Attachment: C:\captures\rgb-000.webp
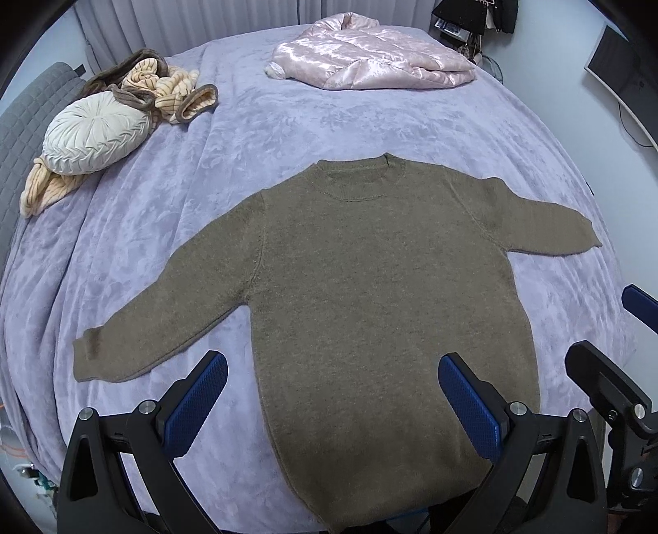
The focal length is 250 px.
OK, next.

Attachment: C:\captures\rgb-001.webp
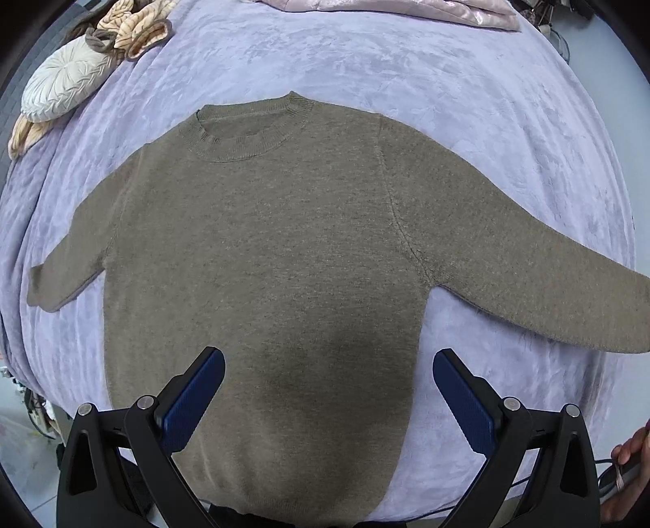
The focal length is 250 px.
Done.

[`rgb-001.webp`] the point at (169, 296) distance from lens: 242 mm
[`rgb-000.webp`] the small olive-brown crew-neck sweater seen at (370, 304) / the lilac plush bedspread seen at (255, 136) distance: 404 mm
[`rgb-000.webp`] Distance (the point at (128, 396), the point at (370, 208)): 489 mm
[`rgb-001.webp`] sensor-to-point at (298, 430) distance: 223 mm
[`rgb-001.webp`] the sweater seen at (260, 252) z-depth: 239 mm
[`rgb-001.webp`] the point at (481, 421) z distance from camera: 60 mm
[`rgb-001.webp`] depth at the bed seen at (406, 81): 241 mm
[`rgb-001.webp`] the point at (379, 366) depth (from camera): 225 mm
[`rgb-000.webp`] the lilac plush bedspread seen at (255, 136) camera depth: 443 mm
